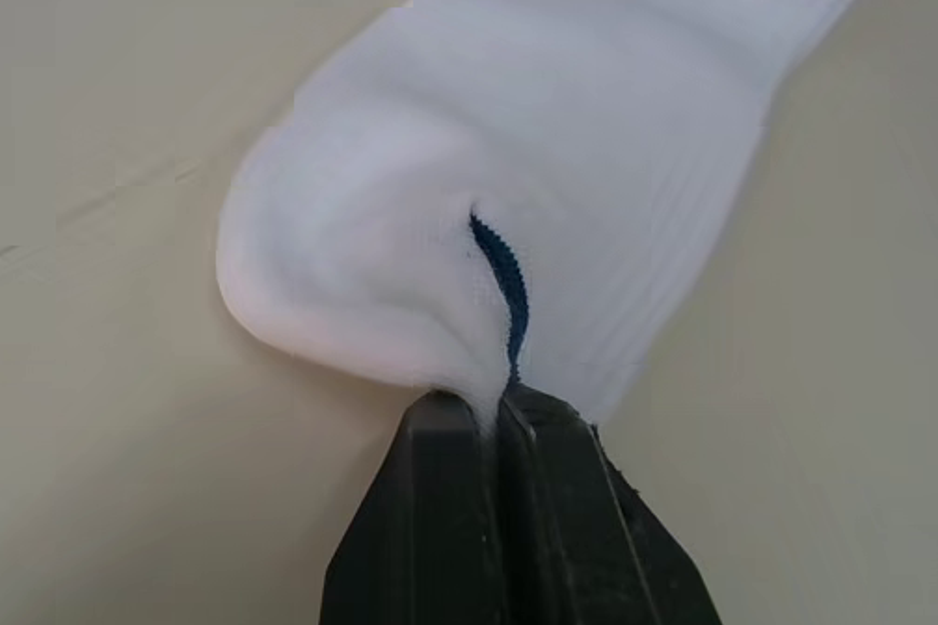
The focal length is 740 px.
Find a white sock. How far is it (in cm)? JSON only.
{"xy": [555, 110], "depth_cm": 13.0}
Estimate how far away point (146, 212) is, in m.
0.119
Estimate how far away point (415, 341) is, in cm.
9.0
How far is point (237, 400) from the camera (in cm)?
10.3
